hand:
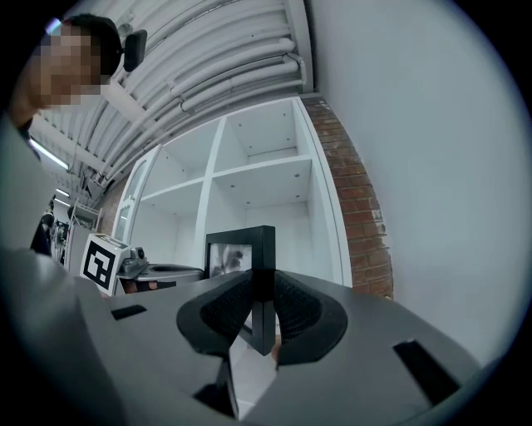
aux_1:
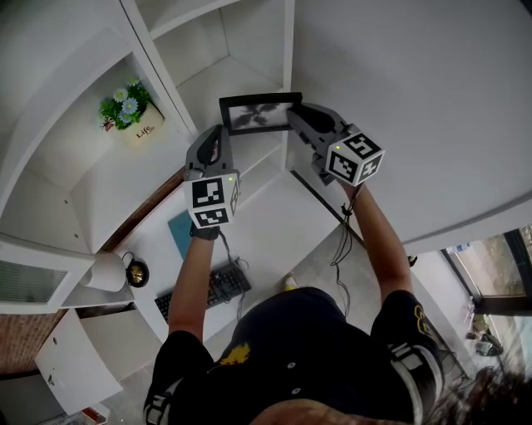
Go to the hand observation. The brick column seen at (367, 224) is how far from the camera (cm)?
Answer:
44.9
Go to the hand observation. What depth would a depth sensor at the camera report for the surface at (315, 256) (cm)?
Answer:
36.1
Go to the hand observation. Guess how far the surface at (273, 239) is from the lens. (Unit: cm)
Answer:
11.5
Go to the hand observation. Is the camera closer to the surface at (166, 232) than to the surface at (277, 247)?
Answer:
no
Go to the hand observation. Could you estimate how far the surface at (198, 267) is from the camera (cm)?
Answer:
24.1
